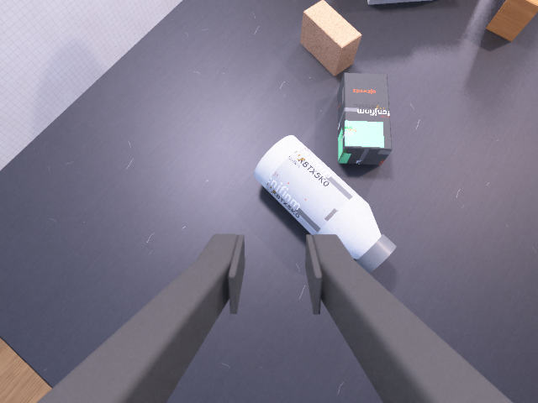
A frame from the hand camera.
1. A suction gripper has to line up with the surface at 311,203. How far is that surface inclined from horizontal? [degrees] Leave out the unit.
33
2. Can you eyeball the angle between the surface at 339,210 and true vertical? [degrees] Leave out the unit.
82
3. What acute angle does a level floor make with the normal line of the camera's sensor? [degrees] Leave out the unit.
72
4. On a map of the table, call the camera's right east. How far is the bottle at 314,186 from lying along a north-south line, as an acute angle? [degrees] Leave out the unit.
42
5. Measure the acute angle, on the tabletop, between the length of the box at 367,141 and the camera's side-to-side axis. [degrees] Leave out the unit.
87
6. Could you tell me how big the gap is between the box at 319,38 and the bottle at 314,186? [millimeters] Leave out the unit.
94
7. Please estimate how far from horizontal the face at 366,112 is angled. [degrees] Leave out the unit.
0
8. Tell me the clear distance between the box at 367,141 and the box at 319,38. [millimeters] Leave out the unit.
19
